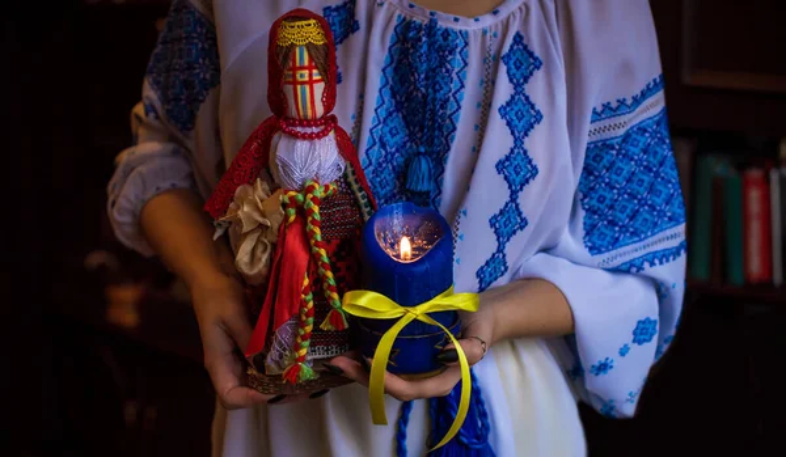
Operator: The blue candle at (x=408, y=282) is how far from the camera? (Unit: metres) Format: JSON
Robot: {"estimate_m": 0.907}
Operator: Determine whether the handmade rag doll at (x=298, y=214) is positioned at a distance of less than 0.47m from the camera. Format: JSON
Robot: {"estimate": false}
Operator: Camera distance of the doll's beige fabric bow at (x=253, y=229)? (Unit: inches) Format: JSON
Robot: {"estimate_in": 37.6}
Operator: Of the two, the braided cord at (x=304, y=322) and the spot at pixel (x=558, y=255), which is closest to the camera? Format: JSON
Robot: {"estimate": "braided cord at (x=304, y=322)"}
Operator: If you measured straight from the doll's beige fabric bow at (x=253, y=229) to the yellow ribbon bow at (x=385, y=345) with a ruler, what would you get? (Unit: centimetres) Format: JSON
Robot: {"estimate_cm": 14.3}
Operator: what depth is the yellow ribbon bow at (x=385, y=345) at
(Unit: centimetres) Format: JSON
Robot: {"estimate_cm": 90.9}
